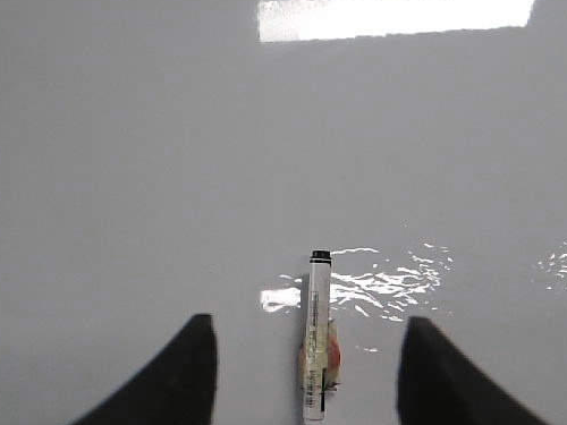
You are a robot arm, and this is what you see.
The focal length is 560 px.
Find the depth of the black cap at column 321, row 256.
36.8 centimeters from the camera.
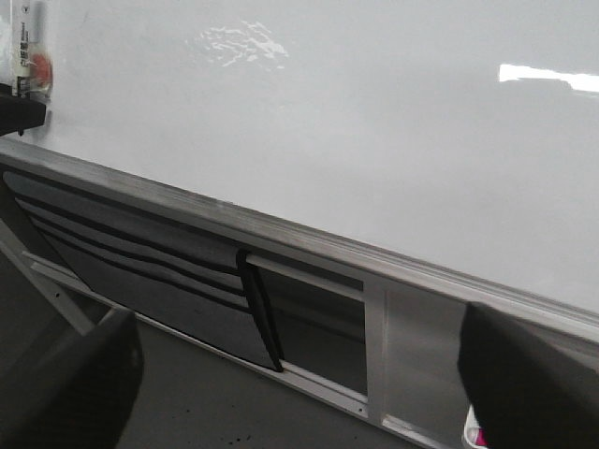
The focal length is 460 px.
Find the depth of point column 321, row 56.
30.7 centimeters from the camera.
